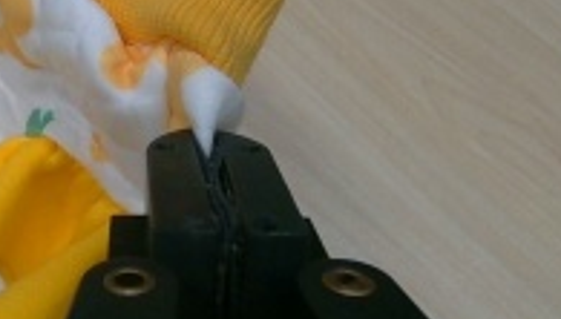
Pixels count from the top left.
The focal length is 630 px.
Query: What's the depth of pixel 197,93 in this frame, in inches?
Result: 3.6 inches
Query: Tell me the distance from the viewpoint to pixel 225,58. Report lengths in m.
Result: 0.093 meters
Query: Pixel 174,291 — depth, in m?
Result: 0.067 meters
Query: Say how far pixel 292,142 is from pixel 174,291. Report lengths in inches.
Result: 6.1 inches
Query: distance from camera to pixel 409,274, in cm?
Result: 21.1 centimeters
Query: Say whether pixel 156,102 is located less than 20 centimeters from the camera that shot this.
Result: yes
